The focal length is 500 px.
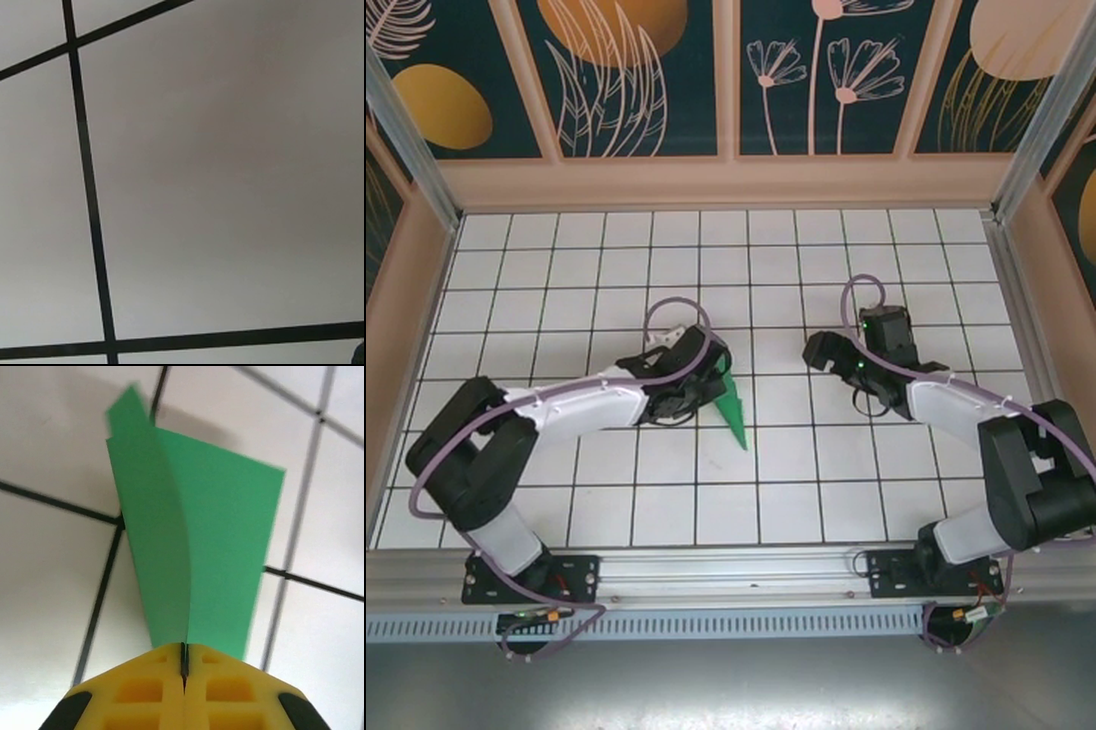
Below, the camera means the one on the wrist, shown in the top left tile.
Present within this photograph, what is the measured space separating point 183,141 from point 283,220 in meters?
0.036

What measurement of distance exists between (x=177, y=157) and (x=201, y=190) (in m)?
0.013

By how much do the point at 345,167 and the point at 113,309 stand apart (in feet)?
0.254

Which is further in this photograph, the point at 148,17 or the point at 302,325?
the point at 148,17

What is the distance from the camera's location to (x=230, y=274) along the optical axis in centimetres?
14.0

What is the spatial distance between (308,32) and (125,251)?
3.16 inches

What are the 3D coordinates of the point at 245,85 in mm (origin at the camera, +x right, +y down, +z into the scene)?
(17, -27, 145)

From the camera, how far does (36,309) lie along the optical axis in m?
0.164

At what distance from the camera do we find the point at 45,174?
0.168 meters

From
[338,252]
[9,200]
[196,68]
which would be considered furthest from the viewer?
[9,200]

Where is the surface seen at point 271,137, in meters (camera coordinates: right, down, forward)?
(0.024, -0.012, 0.140)

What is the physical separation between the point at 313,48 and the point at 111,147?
0.065 meters

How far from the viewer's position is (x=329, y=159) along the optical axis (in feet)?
0.439

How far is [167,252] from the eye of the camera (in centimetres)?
14.8

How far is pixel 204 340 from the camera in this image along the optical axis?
14.1cm

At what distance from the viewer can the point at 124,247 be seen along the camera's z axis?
0.153 metres

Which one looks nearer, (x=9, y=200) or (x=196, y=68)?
(x=196, y=68)

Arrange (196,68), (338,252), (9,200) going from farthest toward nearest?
(9,200), (196,68), (338,252)

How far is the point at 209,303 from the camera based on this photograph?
0.464ft

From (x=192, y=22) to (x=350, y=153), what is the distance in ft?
0.196

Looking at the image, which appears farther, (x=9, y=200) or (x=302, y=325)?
(x=9, y=200)

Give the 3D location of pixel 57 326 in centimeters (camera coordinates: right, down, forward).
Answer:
(-4.0, 4.7, 16.0)

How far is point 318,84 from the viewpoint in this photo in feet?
0.449
